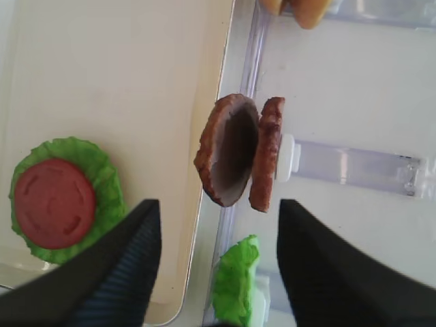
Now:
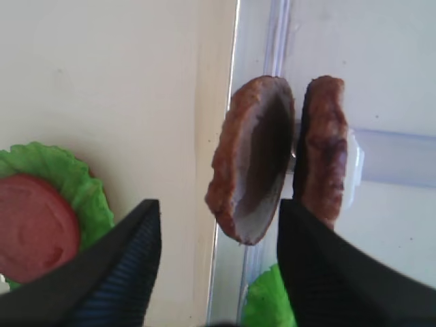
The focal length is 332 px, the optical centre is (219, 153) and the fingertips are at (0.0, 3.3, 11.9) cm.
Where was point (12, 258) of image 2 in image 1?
[38, 225]
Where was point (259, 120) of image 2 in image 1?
[231, 117]
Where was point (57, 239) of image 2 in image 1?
[77, 210]
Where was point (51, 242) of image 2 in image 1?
[72, 212]
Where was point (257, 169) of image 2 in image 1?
[228, 150]
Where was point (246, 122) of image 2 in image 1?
[223, 114]
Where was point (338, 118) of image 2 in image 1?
[277, 114]
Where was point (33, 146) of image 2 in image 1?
[70, 139]
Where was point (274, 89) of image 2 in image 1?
[243, 101]
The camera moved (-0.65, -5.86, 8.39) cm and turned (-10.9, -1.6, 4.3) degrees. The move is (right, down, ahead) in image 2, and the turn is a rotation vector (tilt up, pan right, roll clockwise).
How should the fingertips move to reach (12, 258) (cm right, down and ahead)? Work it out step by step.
Same point in image 1: (38, 225)
Lens distortion: small
With the camera's turn undone = (38, 225) rotated by (10.9, 1.6, -4.3) degrees = (58, 173)
Parallax in y = 173 - 258 = -85 px
Pixels from centre = 173 - 153 = 20 px
Depth = (focal length · move down - pixels from centre · move ahead) / parallax = (332 · (-5.86) - 20 · 8.39) / (-85) = (-1945.52 - 167.8) / (-85) = -2113.32 / (-85) = 24.9 cm
Right of the camera = (x - centre x) · depth / focal length = (12 - 219) · 24.9 / 332 = -15.5 cm
Down from the camera = (y - centre y) · depth / focal length = (258 - 153) · 24.9 / 332 = 7.9 cm
From the fingertips = (right, down, depth) - fingertips = (-15.5, 7.9, 24.9) - (0.0, 3.3, 11.9) = (-15.5, 4.6, 13.0) cm
Is that point where the fingertips would close? no
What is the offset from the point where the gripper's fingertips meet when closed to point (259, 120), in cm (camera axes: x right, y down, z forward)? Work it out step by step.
Same point in image 1: (231, 117)
Lens distortion: small
With the camera's turn undone = (231, 117) rotated by (10.9, 1.6, -4.3) degrees = (236, 50)
Parallax in y = 50 - 120 = -70 px
Pixels from centre = 50 - 153 = -103 px
Depth = (focal length · move down - pixels from centre · move ahead) / parallax = (332 · (-5.86) - (-103) · 8.39) / (-70) = (-1945.52 - (-864.17)) / (-70) = -1081.35 / (-70) = 15.4 cm
Right of the camera = (x - centre x) · depth / focal length = (259 - 219) · 15.4 / 332 = 1.9 cm
Down from the camera = (y - centre y) · depth / focal length = (120 - 153) · 15.4 / 332 = -1.5 cm
From the fingertips = (right, down, depth) - fingertips = (1.9, -1.5, 15.4) - (0.0, 3.3, 11.9) = (1.9, -4.8, 3.5) cm
Is that point where the fingertips would close? no
